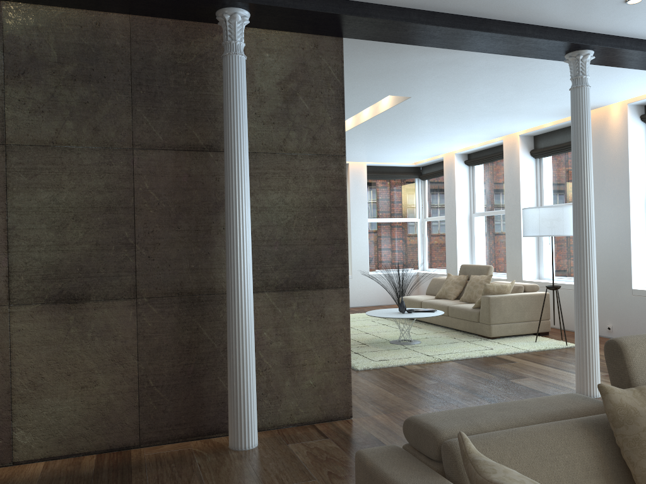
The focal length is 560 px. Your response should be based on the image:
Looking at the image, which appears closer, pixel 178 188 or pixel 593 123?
pixel 178 188

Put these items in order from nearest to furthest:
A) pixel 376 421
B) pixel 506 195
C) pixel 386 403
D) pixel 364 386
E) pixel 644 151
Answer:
pixel 376 421, pixel 386 403, pixel 364 386, pixel 644 151, pixel 506 195

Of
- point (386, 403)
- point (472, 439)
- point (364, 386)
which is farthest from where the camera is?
point (364, 386)

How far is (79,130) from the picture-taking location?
11.9 feet

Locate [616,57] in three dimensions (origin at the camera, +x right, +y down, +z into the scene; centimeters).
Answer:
(254, -160, 485)

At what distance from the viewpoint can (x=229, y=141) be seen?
3.68m

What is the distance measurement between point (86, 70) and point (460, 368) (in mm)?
4416

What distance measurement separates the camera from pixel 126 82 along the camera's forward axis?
374 cm

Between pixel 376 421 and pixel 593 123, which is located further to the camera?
pixel 593 123

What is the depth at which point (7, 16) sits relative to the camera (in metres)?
3.51

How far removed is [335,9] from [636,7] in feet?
7.27

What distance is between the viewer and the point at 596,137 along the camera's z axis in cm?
749

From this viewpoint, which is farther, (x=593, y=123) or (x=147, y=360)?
(x=593, y=123)

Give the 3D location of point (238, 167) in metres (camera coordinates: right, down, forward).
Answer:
(-0.56, -0.49, 3.68)

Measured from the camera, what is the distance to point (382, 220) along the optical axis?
12203 millimetres

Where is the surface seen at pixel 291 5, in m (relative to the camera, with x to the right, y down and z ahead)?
(-0.21, -1.56, 3.68)

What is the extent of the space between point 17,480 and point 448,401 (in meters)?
3.15

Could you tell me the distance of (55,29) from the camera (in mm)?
3597

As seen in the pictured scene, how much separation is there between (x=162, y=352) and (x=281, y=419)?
0.99m

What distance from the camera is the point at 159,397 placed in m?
3.79

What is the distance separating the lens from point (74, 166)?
362 centimetres

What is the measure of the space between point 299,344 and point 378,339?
3648 millimetres

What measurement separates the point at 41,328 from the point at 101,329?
0.36 m
